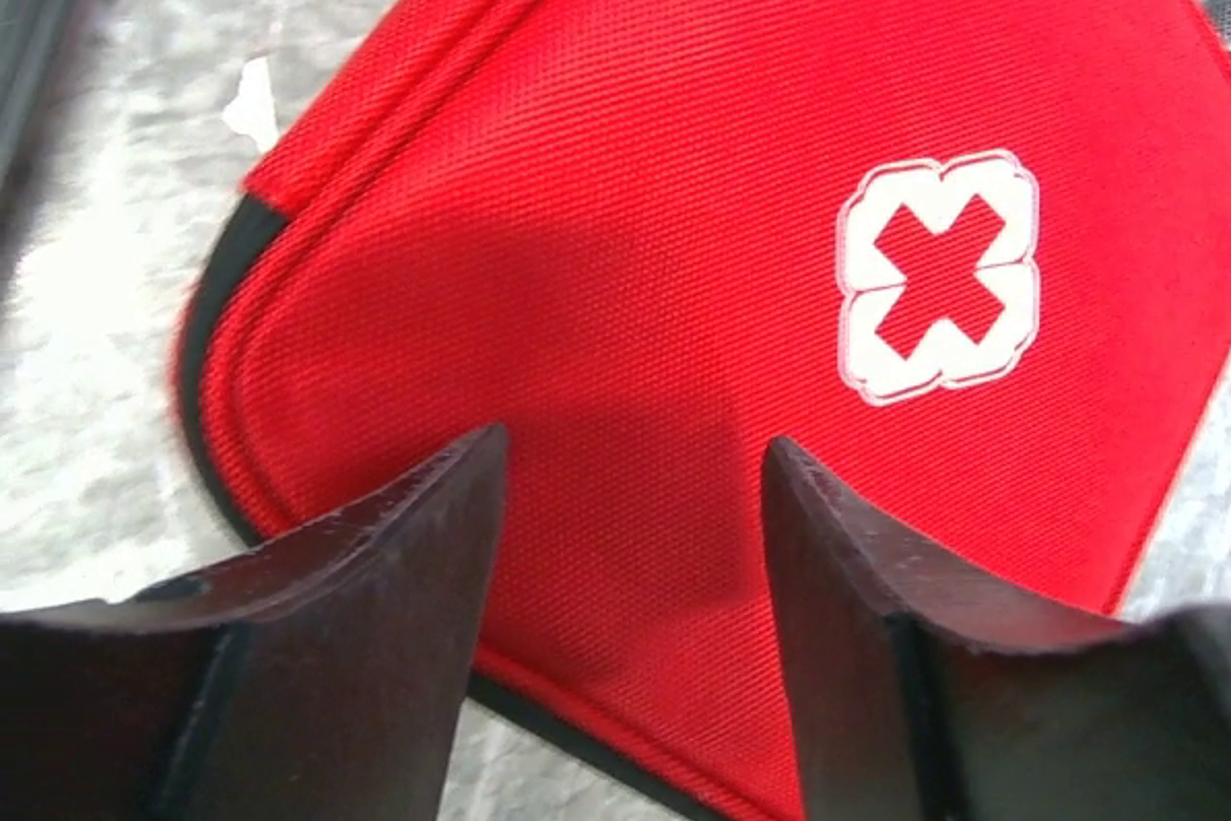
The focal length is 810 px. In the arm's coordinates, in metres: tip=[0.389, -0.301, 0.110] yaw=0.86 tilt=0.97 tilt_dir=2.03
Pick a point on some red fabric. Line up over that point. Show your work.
Red fabric: at (566, 188)
Spot straight below the gripper: (597, 442)
Error right in the image ≈ -0.009 m
Error up in the image ≈ 0.049 m
Image right, in the arm's axes = (cos(yaw), sin(yaw)) = (cos(0.86), sin(0.86)) = (0.652, 0.758)
Image up, in the arm's axes = (-sin(yaw), cos(yaw)) = (-0.758, 0.652)
Move = error right · image right + error up · image up = -0.009 · (0.652, 0.758) + 0.049 · (-0.758, 0.652) = (-0.043, 0.025) m
Goal = tip + move = (0.389, -0.301) + (-0.043, 0.025) = (0.346, -0.276) m
Distance to move = √((-0.043)² + 0.025²) = 0.050 m
Lined up before the move (within 0.02 m)? 0.050 ≥ 0.02, so no
